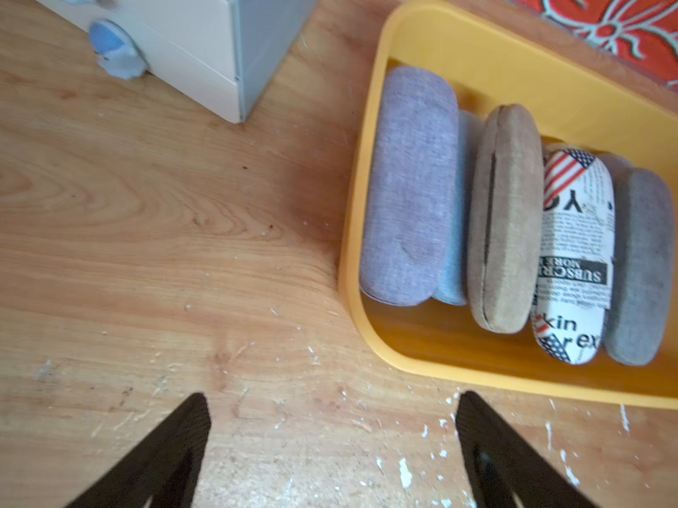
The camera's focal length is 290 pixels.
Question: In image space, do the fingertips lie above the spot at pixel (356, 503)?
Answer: Yes.

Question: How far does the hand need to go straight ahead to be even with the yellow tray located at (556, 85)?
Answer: About 22.1 cm.

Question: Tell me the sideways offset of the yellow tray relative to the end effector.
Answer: Right 20.0 cm.

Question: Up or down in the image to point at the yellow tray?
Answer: Up.

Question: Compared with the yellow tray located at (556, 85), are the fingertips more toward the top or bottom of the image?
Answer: Bottom.

